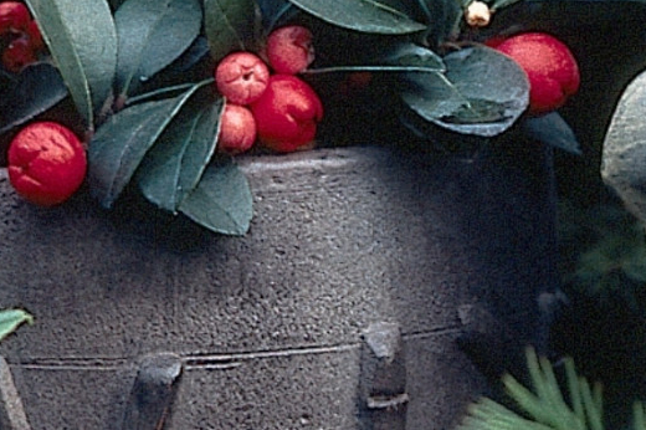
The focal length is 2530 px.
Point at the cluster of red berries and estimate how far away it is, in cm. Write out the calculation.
Location: (268, 95)
Edges: (245, 150), (293, 26)
Apparent size = √((293 - 245)² + (150 - 26)²) = 133 px
True size ≈ 2.0 cm
Depth = focal length · true size / apparent size = 2530 · 2.0 / 133 = 38.0 cm
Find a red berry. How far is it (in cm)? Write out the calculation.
Location: (542, 68)
Edges: (516, 35), (565, 98)
Apparent size = √((565 - 516)² + (98 - 35)²) = 80 px
True size ≈ 1.3 cm
Depth = focal length · true size / apparent size = 2530 · 1.3 / 80 = 41.1 cm
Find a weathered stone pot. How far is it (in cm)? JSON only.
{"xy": [205, 300], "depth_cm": 37.9}
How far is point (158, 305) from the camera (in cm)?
37.9
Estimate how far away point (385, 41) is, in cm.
39.2
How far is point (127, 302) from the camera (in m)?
0.379
